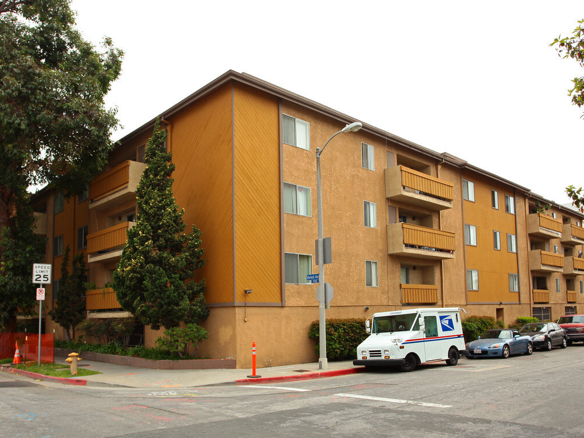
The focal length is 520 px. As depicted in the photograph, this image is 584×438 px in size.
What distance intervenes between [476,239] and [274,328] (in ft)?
59.7

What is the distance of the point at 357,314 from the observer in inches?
906

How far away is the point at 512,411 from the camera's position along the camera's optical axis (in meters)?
9.81

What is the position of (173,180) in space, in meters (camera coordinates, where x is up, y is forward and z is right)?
(1.50, 20.54, -4.65)

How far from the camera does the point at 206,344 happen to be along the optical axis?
18948 millimetres

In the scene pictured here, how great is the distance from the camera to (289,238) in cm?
2064

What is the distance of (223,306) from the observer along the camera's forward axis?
18.5m

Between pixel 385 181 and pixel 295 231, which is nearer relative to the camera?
pixel 295 231

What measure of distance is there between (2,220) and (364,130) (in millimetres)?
16664

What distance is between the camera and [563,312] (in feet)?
141

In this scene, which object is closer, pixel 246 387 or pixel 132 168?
pixel 246 387

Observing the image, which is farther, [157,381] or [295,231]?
[295,231]

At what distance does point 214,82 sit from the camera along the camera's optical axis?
64.9ft

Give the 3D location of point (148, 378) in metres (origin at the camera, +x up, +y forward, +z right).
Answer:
(-4.82, 15.69, -4.32)

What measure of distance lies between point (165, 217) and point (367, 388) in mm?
9480

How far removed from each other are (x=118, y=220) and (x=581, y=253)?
42.8 m

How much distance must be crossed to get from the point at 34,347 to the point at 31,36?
1290 cm

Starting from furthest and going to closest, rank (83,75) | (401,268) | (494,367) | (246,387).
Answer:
(401,268) → (83,75) → (494,367) → (246,387)

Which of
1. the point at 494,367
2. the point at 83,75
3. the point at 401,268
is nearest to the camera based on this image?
the point at 494,367

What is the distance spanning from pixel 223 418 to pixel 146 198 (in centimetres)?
1142

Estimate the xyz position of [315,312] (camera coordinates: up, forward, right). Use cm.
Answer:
(-377, 2109, 94)

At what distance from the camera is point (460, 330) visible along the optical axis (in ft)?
64.2

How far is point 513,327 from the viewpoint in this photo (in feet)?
112
